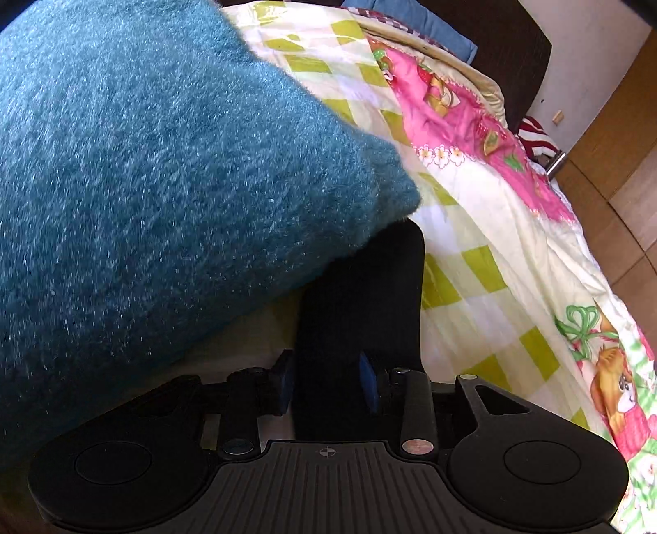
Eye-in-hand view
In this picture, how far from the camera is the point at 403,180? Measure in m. 0.137 m
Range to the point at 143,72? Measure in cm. 6.1 cm
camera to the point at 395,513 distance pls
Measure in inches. 1.5 in
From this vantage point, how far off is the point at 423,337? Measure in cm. 21.2 cm
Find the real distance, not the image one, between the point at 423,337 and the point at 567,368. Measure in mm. 225 mm
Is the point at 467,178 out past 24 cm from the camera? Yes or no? Yes
